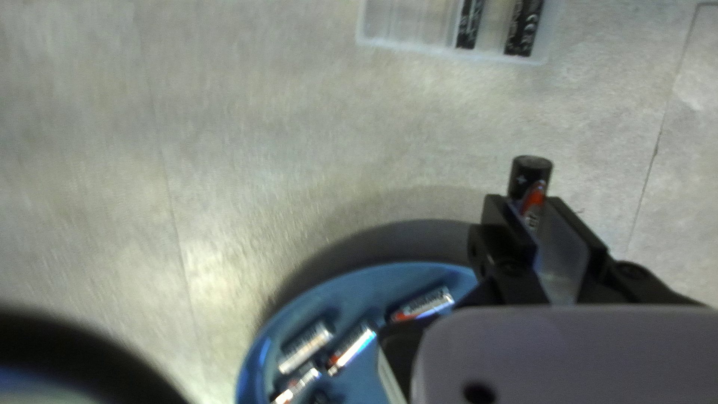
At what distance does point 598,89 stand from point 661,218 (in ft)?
0.346

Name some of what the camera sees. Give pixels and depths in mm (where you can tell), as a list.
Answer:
- clear plastic battery case (448,51)
- black cylindrical battery (530,179): 147 mm

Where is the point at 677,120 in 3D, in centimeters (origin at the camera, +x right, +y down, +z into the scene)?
(19.9, -4.8, 24.2)

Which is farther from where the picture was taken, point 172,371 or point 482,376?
point 172,371

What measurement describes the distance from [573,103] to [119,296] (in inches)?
12.66

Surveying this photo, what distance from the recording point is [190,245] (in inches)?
10.29

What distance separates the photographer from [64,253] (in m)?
0.260

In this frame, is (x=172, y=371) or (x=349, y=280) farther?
(x=172, y=371)

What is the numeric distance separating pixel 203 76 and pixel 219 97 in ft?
0.044

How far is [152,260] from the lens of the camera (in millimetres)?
264

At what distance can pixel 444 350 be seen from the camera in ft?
0.234

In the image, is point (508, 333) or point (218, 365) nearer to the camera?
point (508, 333)

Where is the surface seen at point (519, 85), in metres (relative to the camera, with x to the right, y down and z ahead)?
(0.097, -0.066, 0.231)

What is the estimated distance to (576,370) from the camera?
0.065 meters

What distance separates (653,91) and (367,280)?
0.693 ft

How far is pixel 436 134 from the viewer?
24.0cm

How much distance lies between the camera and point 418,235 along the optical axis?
0.265 meters

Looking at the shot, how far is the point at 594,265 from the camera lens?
115 millimetres
